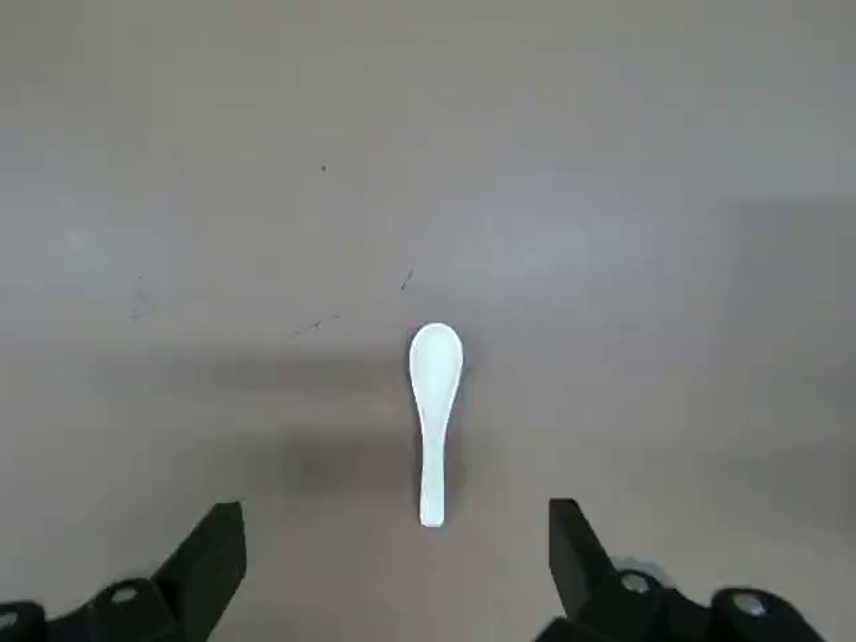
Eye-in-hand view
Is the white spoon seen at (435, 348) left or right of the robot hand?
right
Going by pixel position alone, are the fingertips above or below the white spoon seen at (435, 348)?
below
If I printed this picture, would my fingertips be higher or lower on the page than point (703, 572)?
higher
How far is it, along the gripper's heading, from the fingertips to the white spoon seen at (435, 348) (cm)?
18.9 cm
